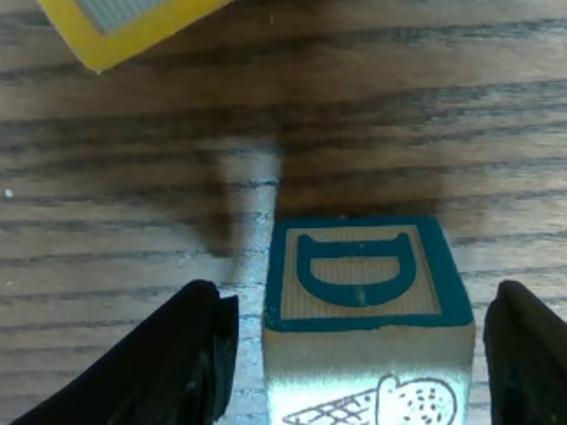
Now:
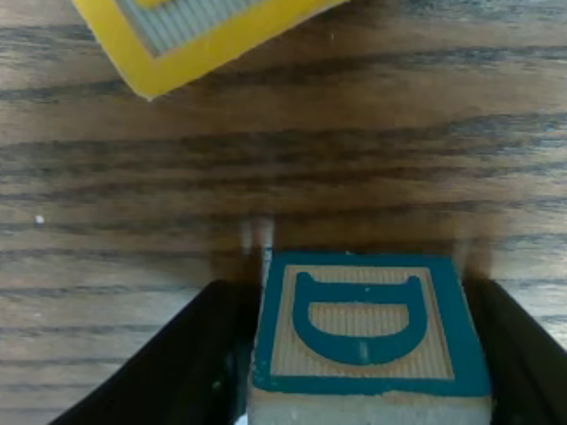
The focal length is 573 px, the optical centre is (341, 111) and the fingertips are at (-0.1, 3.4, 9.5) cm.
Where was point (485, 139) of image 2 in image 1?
[414, 110]
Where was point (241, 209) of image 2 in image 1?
[197, 180]
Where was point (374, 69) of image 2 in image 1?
[312, 48]
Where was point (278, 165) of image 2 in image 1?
[227, 138]
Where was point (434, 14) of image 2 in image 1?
out of view
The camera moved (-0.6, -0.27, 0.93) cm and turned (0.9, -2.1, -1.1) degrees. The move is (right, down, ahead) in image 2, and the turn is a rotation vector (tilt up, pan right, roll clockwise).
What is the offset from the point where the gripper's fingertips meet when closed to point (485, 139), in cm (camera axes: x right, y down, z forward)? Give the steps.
Match in image 1: (414, 110)
Lens distortion: small
With the camera's turn undone = (414, 110) rotated by (-0.9, 2.1, 1.1) degrees = (435, 121)
Parallax in x = 435 - 485 = -50 px
Pixels from centre = 435 - 341 = 94 px
Depth = (focal length · move right - pixels from centre · move ahead) / parallax = (573 · (-0.6) - 94 · 0.93) / (-50) = (-343.8 - 87.42) / (-50) = -431.22 / (-50) = 8.6 cm
Right of the camera = (x - centre x) · depth / focal length = (485 - 341) · 8.6 / 573 = 2.2 cm
Down from the camera = (y - centre y) · depth / focal length = (139 - 111) · 8.6 / 573 = 0.4 cm
From the fingertips = (right, down, depth) - fingertips = (2.2, 0.4, 8.6) - (-0.1, 3.4, 9.5) = (2.3, -3.0, -0.9) cm
Between the fingers? no
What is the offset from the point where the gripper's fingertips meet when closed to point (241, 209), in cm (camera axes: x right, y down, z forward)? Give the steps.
Match in image 1: (197, 180)
Lens distortion: small
With the camera's turn undone = (197, 180) rotated by (-0.9, 2.1, 1.1) degrees = (218, 186)
Parallax in x = 218 - 241 = -23 px
Pixels from centre = 218 - 341 = -123 px
Depth = (focal length · move right - pixels from centre · move ahead) / parallax = (573 · (-0.6) - (-123) · 0.93) / (-23) = (-343.8 - (-114.39)) / (-23) = -229.41 / (-23) = 10.0 cm
Right of the camera = (x - centre x) · depth / focal length = (241 - 341) · 10.0 / 573 = -1.7 cm
Down from the camera = (y - centre y) · depth / focal length = (209 - 111) · 10.0 / 573 = 1.7 cm
From the fingertips = (right, down, depth) - fingertips = (-1.7, 1.7, 10.0) - (-0.1, 3.4, 9.5) = (-1.6, -1.7, 0.5) cm
Between the fingers? maybe
